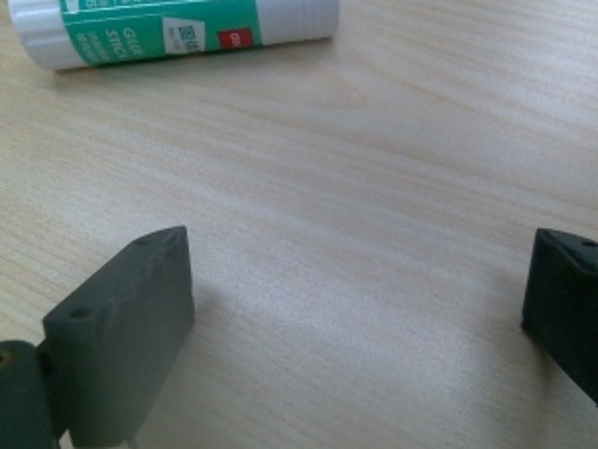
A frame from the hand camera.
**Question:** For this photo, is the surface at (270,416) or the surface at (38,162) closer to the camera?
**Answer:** The surface at (270,416) is nearer.

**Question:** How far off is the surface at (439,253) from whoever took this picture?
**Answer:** Roughly 10.9 centimeters.

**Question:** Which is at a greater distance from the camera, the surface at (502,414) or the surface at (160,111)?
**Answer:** Looks like the surface at (160,111).

